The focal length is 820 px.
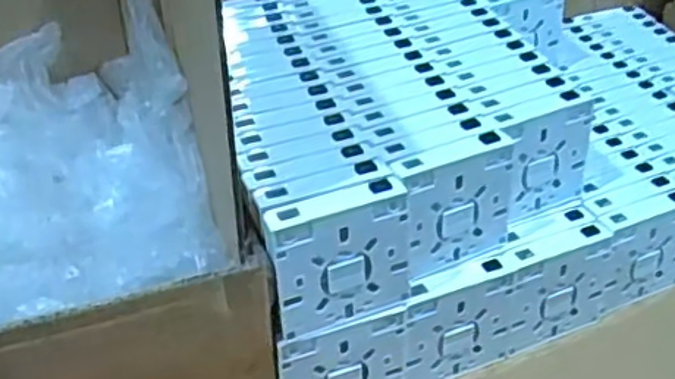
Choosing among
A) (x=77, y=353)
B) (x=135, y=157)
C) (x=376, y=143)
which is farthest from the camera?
(x=135, y=157)

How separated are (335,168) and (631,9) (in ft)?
1.82

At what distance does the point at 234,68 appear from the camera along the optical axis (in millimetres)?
614

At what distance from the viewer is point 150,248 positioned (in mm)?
546

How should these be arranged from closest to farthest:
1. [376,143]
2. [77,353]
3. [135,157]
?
[77,353]
[376,143]
[135,157]

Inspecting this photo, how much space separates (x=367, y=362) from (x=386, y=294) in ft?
0.18

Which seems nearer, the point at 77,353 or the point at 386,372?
the point at 77,353

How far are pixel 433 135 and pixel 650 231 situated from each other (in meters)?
0.20

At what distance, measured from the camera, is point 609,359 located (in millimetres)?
635

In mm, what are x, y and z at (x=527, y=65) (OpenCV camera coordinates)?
(146, -95, 616)

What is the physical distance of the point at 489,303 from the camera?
1.854 feet

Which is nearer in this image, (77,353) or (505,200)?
(77,353)

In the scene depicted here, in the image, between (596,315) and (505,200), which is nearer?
(505,200)

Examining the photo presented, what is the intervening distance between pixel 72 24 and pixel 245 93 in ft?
0.55

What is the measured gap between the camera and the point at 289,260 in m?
0.48

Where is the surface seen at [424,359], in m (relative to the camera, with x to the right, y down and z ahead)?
(0.061, 0.117, 0.566)

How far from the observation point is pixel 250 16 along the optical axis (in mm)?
689

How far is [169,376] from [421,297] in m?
0.17

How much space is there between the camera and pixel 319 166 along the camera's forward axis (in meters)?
0.51

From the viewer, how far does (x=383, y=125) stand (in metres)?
0.55

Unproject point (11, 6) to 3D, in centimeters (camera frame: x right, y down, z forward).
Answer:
(-24.5, -13.8, 63.1)

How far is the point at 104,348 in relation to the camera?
466 millimetres

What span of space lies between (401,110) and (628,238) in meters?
0.20
